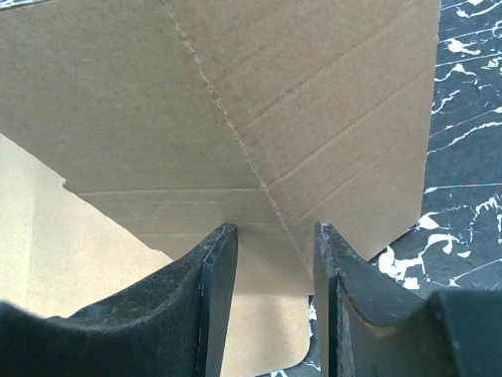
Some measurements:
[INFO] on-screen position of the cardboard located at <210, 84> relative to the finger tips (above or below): Above
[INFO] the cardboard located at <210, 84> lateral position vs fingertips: Left by 0.01 m
